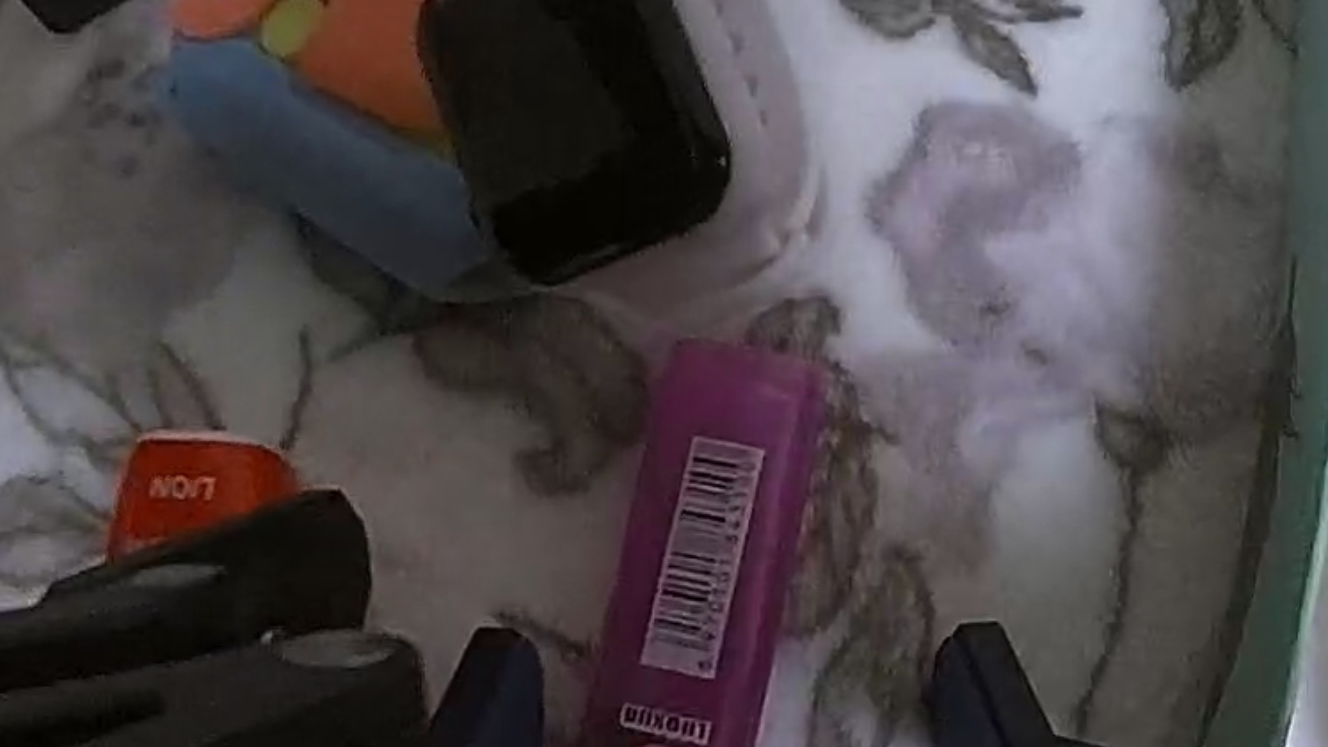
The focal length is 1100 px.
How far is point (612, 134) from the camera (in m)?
0.106
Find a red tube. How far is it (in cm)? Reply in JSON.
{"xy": [185, 493], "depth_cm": 11.8}
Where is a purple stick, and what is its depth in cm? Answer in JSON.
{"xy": [692, 682], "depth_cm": 11.6}
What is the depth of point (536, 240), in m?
0.114
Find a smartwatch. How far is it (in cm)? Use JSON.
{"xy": [596, 95], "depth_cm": 10.6}
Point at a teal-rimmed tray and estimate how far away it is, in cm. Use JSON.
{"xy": [1318, 180], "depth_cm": 12.3}
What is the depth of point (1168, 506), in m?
0.128
